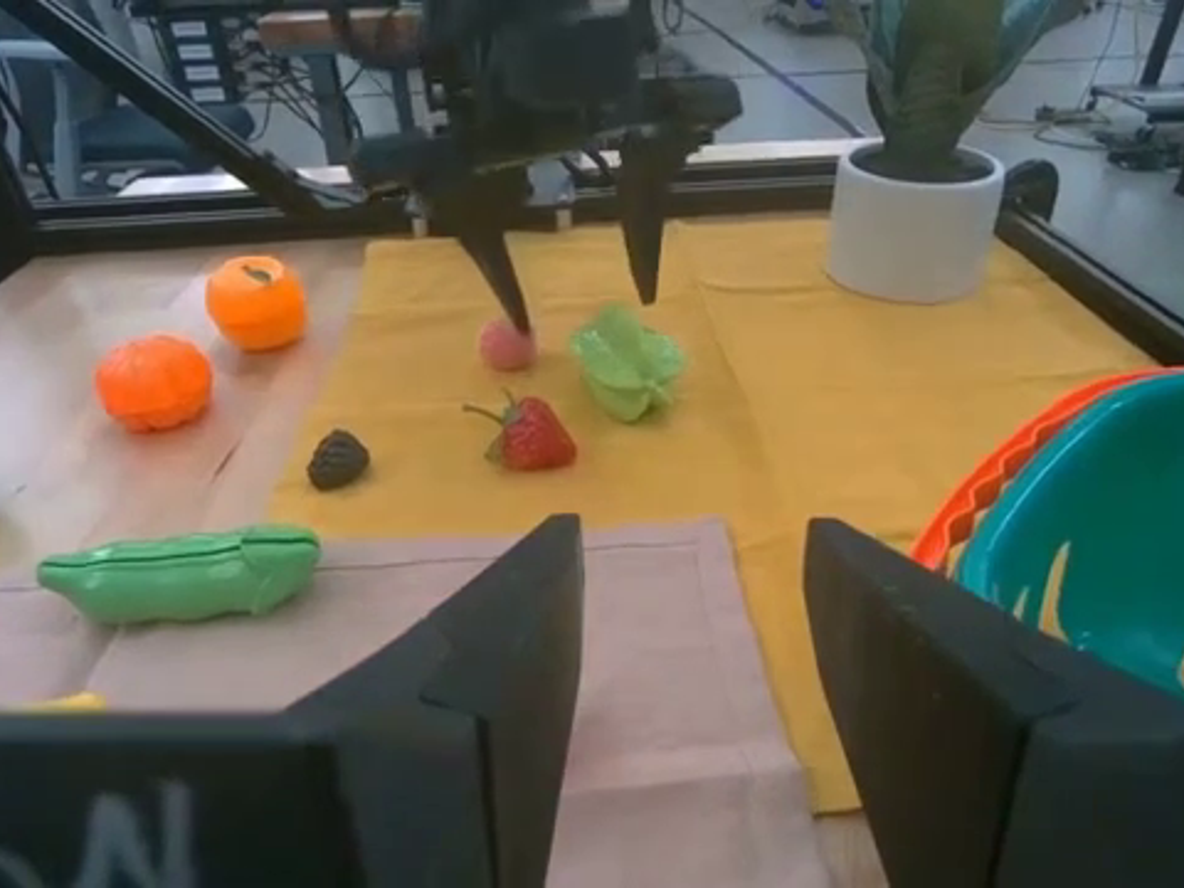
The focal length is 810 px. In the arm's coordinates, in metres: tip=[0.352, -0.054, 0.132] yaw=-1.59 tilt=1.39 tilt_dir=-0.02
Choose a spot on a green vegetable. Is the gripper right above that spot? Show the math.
Green vegetable: pixel (630, 363)
Where the gripper would land: below the picture
Offset right in the picture: about -0.005 m
Offset up in the picture: about 0.264 m
Picture right, in the arm's axes = (cos(yaw), sin(yaw)) = (cos(-1.59), sin(-1.59)) = (-0.019, -1.000)
Picture up, in the arm's axes = (-sin(yaw), cos(yaw)) = (1.000, -0.019)
Move = offset right * picture right + offset up * picture up = -0.005 * (-0.019, -1.000) + 0.264 * (1.000, -0.019) = (0.264, 0.000) m
Target = tip + move = (0.352, -0.054) + (0.264, 0.000) = (0.616, -0.054) m
Distance to move = sqrt(0.264^2 + 0.000^2) = 0.264 m
Lined up (within 0.02 m)? 0.264 >= 0.02, so no
